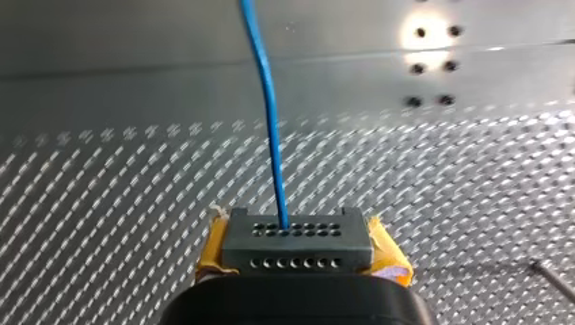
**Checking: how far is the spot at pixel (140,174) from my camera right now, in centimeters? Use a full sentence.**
The distance between the lens and the spot at pixel (140,174) is 39.3 centimeters.

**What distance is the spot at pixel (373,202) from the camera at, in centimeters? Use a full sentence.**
The spot at pixel (373,202) is at a depth of 41.8 centimeters.

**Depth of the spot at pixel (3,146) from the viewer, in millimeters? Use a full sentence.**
The camera sees the spot at pixel (3,146) at a depth of 377 millimeters.

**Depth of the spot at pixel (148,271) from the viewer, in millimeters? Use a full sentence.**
In camera coordinates, the spot at pixel (148,271) has a depth of 428 millimeters.

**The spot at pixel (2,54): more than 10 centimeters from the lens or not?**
yep

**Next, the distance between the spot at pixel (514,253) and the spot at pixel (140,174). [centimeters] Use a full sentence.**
Measured point to point, the spot at pixel (514,253) and the spot at pixel (140,174) are 40.4 centimeters apart.

